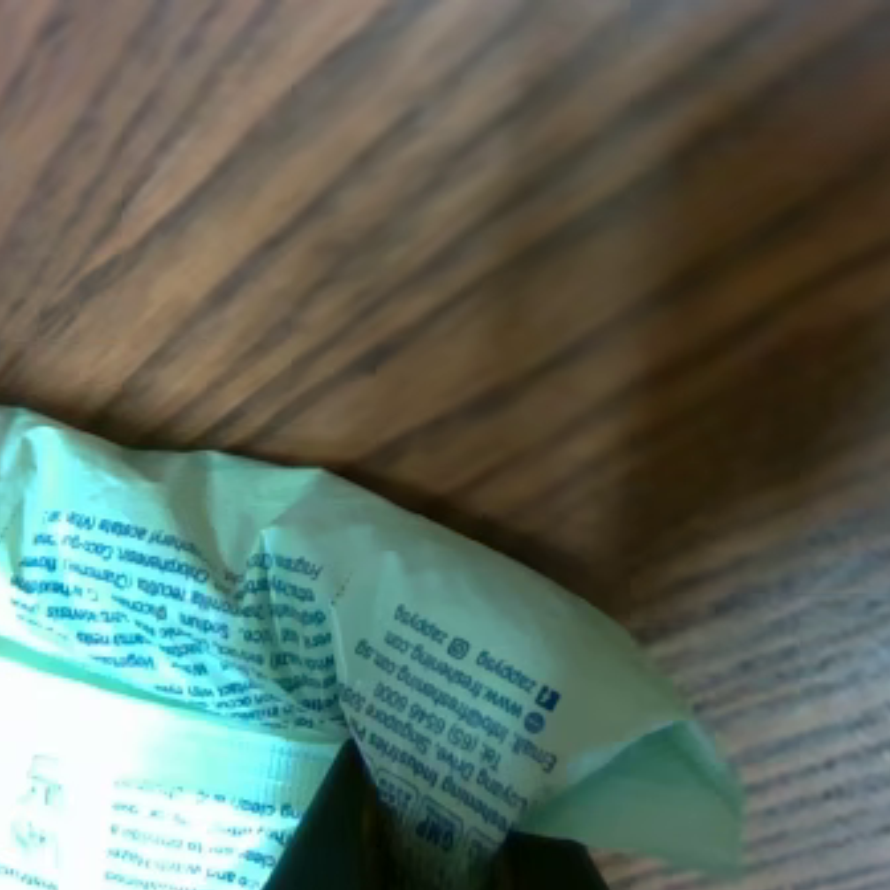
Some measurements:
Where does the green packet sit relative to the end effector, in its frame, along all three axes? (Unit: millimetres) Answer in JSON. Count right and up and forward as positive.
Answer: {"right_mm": -38, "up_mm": 14, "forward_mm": 11}
